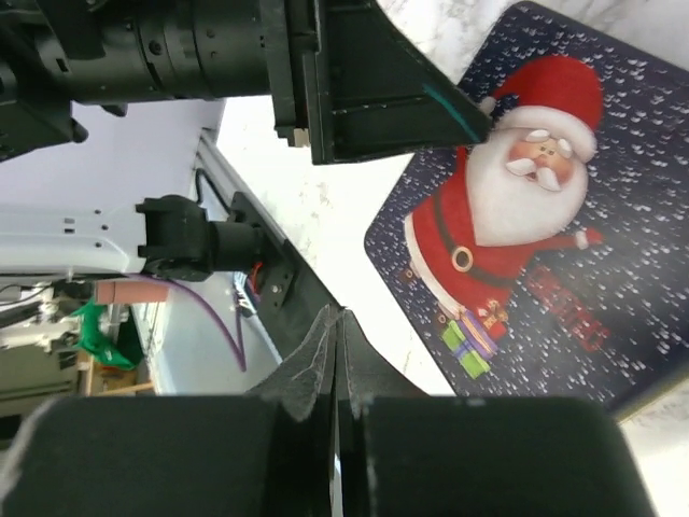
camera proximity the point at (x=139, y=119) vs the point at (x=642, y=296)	the point at (x=642, y=296)
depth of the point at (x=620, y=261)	16.2 cm
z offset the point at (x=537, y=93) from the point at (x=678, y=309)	4.6 cm
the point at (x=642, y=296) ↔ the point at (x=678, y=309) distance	1.2 cm
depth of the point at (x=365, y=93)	18.7 cm
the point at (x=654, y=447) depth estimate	20.8 cm
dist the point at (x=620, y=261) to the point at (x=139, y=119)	71.7 cm
